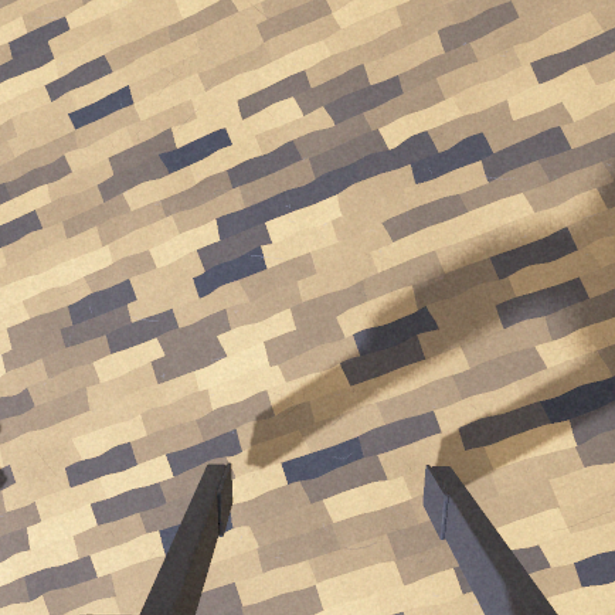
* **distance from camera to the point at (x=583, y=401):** 135mm
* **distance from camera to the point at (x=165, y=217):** 157mm
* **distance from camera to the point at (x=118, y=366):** 149mm
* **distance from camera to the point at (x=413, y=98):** 157mm
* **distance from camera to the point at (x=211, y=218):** 156mm
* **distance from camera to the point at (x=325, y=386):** 142mm
